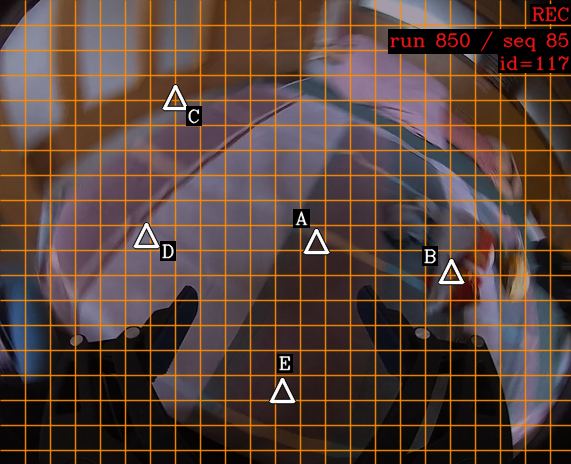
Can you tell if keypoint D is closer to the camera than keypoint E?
No
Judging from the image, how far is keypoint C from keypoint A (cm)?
36
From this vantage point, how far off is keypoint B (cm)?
21
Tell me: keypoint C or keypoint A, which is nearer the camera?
keypoint A
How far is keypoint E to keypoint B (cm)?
24
